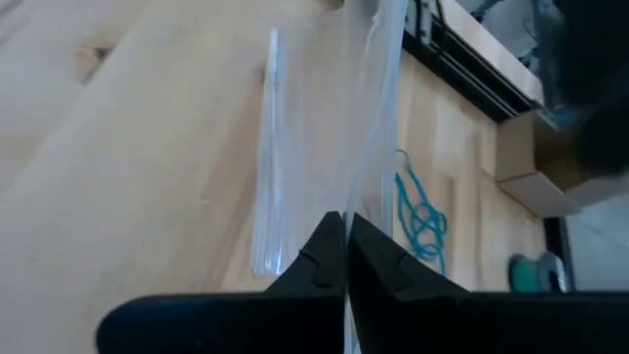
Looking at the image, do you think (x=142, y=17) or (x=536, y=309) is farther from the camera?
(x=142, y=17)

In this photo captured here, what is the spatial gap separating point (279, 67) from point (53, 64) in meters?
0.158

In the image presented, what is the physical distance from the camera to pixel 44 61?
0.189 m

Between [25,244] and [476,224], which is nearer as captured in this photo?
[25,244]

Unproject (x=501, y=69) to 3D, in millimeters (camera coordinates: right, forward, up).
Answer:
(307, 519, 174)

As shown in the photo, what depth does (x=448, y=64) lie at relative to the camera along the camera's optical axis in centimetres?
40.7

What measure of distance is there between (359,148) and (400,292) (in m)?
0.243

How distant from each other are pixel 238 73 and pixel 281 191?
0.103 metres

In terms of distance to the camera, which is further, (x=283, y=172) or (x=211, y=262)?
(x=283, y=172)

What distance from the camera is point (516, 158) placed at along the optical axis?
40.6 centimetres

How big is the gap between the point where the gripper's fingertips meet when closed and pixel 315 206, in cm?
14.6

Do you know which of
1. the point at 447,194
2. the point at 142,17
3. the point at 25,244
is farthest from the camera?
the point at 447,194

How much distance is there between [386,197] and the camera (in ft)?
0.988

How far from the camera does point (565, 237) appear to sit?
1.415 feet

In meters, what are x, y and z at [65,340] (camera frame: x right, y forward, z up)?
(-0.125, 0.159, -0.083)

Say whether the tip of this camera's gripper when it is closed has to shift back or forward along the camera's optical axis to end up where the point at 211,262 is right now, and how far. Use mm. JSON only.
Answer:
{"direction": "forward", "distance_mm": 97}

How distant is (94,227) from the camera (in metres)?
0.179

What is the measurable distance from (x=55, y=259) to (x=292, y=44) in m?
0.241

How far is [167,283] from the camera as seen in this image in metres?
0.190

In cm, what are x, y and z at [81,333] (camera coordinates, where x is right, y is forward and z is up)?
(-12.0, 16.3, -8.1)

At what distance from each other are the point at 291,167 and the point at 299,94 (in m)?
0.070

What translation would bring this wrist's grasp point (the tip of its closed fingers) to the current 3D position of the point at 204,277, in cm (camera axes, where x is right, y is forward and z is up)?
(-8.0, 9.2, -4.6)

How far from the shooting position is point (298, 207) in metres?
0.247

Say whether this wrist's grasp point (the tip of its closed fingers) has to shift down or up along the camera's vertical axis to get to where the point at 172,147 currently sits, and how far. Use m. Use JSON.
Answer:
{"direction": "up", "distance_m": 0.037}

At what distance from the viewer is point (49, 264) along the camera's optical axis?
16.4 centimetres

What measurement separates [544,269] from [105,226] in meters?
0.424

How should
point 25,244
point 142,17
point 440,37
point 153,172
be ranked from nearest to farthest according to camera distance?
point 25,244, point 153,172, point 142,17, point 440,37
